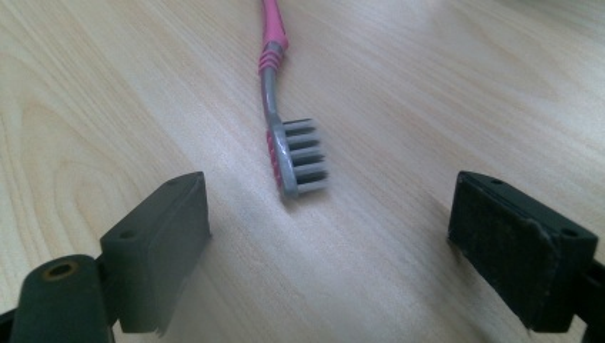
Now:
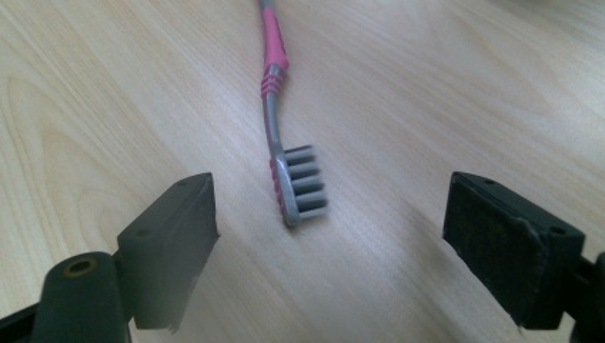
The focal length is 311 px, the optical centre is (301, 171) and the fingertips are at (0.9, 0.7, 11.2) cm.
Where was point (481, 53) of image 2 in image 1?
[482, 41]
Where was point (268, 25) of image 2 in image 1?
[268, 5]
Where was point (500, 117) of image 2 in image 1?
[504, 100]
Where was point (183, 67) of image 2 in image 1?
[179, 47]
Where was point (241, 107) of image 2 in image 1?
[238, 85]
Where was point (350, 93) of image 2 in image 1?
[350, 74]
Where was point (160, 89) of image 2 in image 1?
[154, 67]
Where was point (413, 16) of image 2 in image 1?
[413, 7]
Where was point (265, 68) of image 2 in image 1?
[263, 45]
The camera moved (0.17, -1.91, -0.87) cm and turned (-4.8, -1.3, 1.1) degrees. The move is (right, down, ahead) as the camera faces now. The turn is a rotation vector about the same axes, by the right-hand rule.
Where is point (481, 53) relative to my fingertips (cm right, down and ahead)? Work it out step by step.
Match in image 1: (482, 41)
Lens distortion: small
With the camera's turn undone = (482, 41) rotated by (4.8, 1.3, -1.1) degrees = (496, 3)
Parallax in y = 3 − 53 = -50 px
Pixels from centre = 3 − 171 = -168 px
Depth = (focal length × move down − pixels from centre × move ahead) / parallax = (311 × (-1.91) − (-168) × (-0.87)) / (-50) = (-594.01 − 146.16) / (-50) = -740.17 / (-50) = 14.8 cm
Right of the camera = (x − centre x) × depth / focal length = (481 − 301) × 14.8 / 311 = 8.6 cm
Down from the camera = (y − centre y) × depth / focal length = (53 − 171) × 14.8 / 311 = -5.6 cm
From the fingertips = (right, down, depth) − fingertips = (8.6, -5.6, 14.8) − (0.9, 0.7, 11.2) = (7.7, -6.3, 3.6) cm
Would the fingertips close on that exact spot? no
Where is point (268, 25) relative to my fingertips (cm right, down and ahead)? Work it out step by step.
Match in image 1: (268, 5)
Lens distortion: small
With the camera's turn undone = (268, 5) rotated by (4.8, 1.3, -1.1) degrees = (270, -29)
Parallax in y = -29 − 25 = -54 px
Pixels from centre = -29 − 171 = -200 px
Depth = (focal length × move down − pixels from centre × move ahead) / parallax = (311 × (-1.91) − (-200) × (-0.87)) / (-54) = (-594.01 − 174) / (-54) = -768.01 / (-54) = 14.2 cm
Right of the camera = (x − centre x) × depth / focal length = (268 − 301) × 14.2 / 311 = -1.5 cm
Down from the camera = (y − centre y) × depth / focal length = (25 − 171) × 14.2 / 311 = -6.7 cm
From the fingertips = (right, down, depth) − fingertips = (-1.5, -6.7, 14.2) − (0.9, 0.7, 11.2) = (-2.4, -7.4, 3.0) cm
Would the fingertips close on that exact spot? no
